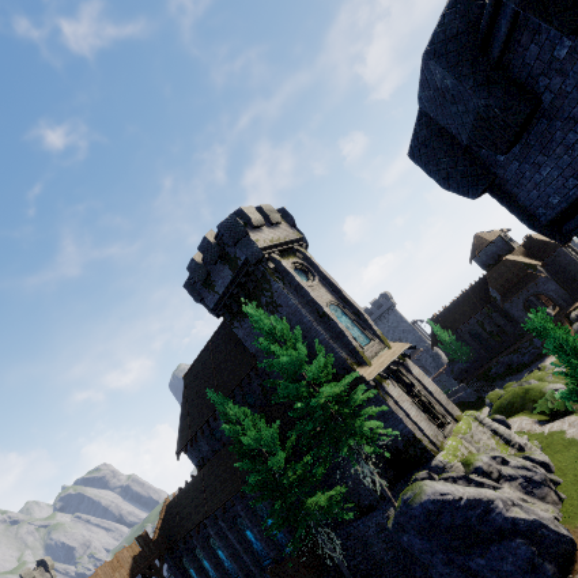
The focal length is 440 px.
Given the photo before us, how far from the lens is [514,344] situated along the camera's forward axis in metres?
59.4

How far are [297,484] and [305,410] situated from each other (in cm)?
514

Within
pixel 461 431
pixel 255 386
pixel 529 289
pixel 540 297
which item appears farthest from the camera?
pixel 540 297

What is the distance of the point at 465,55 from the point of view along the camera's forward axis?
6.89 m

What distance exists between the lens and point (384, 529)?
24582mm

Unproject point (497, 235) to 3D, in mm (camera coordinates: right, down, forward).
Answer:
(27542, -6944, 61498)

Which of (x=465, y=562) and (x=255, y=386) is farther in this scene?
(x=255, y=386)

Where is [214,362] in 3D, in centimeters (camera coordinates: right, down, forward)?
(-662, 645, 3717)

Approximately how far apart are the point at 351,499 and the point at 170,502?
22279 millimetres

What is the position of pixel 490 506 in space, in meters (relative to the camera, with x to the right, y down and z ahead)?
(9.19, 10.10, 20.67)

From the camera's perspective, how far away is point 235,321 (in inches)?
1275

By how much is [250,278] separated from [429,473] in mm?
16287

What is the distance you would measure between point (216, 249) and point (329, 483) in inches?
671

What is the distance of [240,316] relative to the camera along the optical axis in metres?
32.0

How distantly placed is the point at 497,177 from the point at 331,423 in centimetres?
1683

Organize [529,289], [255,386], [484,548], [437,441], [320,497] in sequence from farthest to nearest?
[529,289] → [255,386] → [437,441] → [320,497] → [484,548]

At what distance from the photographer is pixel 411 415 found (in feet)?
88.3

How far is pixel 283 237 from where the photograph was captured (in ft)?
107

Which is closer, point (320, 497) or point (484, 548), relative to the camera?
point (484, 548)

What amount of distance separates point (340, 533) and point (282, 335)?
534 inches

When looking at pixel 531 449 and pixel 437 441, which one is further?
pixel 531 449

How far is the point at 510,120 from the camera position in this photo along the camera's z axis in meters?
6.85

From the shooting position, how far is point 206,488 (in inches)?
1384
